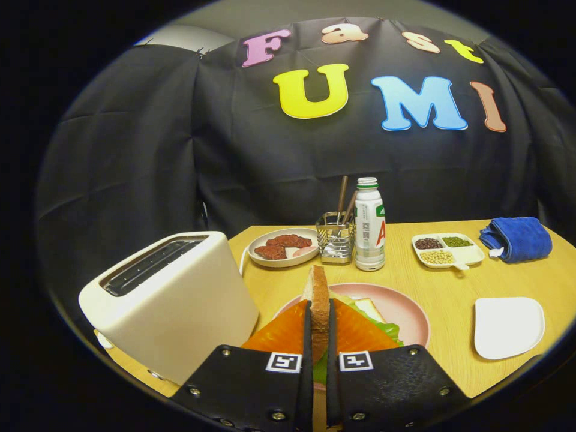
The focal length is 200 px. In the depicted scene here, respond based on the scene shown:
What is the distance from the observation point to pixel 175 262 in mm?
165

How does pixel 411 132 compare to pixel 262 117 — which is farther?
pixel 262 117

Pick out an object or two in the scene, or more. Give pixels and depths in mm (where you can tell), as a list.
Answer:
- white bottle (369, 224): 335 mm
- wire utensil holder (335, 240)
- white toaster (174, 294): 138 mm
- pink plate (410, 312): 205 mm
- white tray (508, 327)
- folded blue cloth (519, 239)

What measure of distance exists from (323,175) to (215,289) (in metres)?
0.63

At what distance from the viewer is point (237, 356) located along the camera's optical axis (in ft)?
0.21

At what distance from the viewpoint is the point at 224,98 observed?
0.77 meters

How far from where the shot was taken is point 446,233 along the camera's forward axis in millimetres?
423

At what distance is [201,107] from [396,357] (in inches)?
46.69

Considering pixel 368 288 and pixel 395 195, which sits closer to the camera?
pixel 368 288

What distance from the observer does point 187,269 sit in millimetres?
163

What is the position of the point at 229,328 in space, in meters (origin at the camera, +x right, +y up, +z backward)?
(-0.077, -0.149, -0.190)

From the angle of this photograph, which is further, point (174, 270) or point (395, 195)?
point (395, 195)

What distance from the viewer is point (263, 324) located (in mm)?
266

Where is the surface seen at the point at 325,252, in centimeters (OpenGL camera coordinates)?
(8.4, -9.7, -43.6)

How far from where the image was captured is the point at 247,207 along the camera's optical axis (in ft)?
2.88

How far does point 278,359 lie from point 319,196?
0.71 metres

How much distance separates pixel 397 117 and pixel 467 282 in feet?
2.17

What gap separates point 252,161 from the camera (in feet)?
2.65
